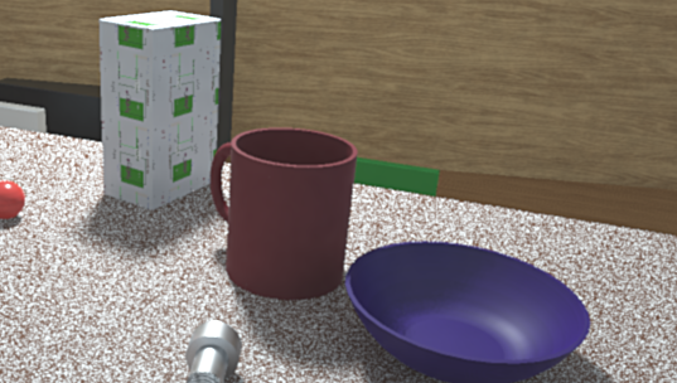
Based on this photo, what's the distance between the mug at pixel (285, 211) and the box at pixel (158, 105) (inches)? 7.4 inches
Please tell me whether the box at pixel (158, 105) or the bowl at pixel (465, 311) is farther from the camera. The box
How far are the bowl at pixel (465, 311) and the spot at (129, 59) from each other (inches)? 13.4 inches
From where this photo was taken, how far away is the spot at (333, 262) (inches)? 20.0 inches
